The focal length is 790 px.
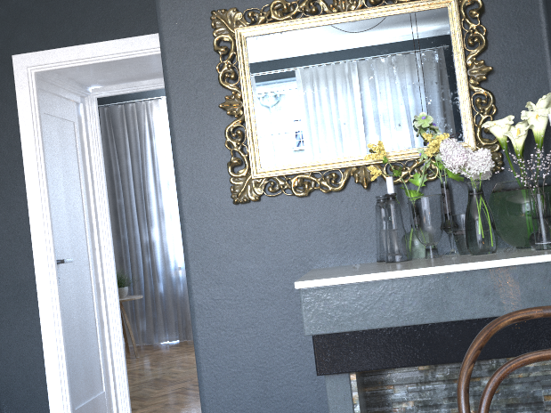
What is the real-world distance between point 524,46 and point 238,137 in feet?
3.76

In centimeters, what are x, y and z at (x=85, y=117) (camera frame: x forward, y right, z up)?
(530, -128, 60)

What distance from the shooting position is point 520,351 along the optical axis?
2396 mm

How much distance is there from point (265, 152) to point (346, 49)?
51 centimetres

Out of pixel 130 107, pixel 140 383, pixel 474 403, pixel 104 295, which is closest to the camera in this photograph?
pixel 474 403

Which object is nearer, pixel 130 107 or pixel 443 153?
pixel 443 153

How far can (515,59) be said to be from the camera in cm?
297

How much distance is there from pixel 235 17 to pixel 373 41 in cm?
55

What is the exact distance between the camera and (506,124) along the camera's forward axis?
9.17 feet

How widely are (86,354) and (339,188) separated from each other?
256 cm

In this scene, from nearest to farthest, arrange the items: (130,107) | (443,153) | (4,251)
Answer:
(443,153)
(4,251)
(130,107)

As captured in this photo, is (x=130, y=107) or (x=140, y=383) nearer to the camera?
(x=140, y=383)

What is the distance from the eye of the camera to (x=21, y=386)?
4431 millimetres

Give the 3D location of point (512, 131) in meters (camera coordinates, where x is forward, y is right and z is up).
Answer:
(2.79, 0.84, 0.27)

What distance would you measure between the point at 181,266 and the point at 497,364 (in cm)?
633

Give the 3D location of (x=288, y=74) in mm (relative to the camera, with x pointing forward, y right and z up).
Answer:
(3072, 52, 516)

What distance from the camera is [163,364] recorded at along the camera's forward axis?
7.43 m

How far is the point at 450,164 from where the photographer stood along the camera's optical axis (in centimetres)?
262

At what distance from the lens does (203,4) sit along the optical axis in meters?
3.14

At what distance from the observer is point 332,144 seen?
120 inches

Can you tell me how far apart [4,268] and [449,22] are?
283 cm

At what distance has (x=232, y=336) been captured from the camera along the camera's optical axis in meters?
3.11

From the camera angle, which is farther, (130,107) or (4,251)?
(130,107)
